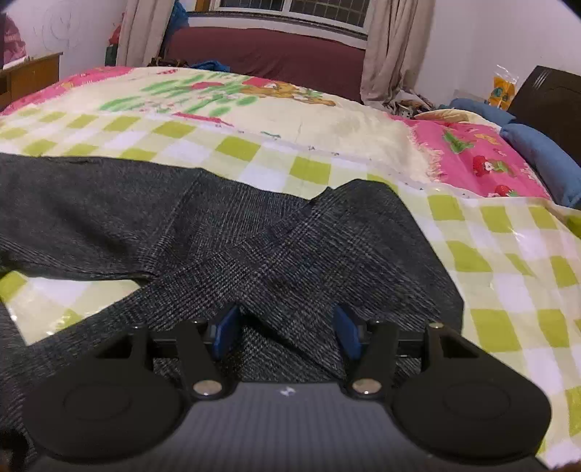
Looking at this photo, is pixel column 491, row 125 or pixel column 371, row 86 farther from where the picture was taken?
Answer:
pixel column 371, row 86
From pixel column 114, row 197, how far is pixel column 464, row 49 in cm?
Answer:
approximately 230 centimeters
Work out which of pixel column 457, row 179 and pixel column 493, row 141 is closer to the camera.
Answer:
pixel column 457, row 179
